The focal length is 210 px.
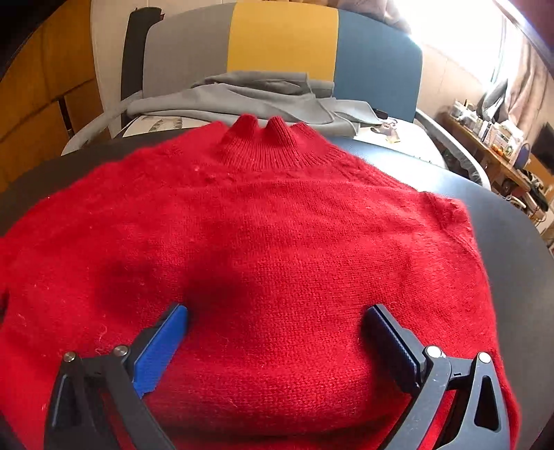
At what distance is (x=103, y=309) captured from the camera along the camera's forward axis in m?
0.091

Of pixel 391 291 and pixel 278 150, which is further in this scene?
pixel 278 150

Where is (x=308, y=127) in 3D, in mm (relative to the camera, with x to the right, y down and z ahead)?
(41, -142, 237)

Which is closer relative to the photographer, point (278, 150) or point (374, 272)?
point (374, 272)

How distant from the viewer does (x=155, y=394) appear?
6.3cm

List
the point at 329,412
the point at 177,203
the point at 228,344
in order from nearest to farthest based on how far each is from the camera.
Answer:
the point at 329,412
the point at 228,344
the point at 177,203

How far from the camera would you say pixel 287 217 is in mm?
137

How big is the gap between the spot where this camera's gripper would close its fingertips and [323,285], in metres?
0.034

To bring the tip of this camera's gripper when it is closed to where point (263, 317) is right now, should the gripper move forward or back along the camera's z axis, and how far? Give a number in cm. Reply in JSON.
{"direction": "back", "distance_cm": 3.4}

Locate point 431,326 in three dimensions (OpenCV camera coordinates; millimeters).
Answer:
(89, 48, 91)

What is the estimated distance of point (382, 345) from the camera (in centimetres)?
8.3

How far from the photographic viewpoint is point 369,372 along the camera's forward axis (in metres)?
0.076

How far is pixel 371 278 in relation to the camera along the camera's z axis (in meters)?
0.112

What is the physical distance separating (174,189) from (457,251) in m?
0.232

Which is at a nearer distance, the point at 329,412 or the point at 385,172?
the point at 329,412

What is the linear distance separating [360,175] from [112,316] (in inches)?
8.71

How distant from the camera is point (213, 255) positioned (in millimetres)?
116

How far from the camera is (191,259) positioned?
115 mm

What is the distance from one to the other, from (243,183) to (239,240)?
0.183 ft

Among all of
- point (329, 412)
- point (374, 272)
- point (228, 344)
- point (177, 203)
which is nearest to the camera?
point (329, 412)

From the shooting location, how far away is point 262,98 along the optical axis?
52.8cm

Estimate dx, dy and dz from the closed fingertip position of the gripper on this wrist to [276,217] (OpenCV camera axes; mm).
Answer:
(-1, -52, 7)

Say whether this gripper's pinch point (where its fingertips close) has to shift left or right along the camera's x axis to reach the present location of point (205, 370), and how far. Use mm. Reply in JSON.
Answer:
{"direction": "left", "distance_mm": 32}

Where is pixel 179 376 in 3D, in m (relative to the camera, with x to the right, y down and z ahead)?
(-0.043, 0.060, 0.073)

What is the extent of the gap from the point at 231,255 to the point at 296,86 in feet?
2.099

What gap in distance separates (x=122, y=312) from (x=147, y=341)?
0.144 feet

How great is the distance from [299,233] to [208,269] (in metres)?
0.058
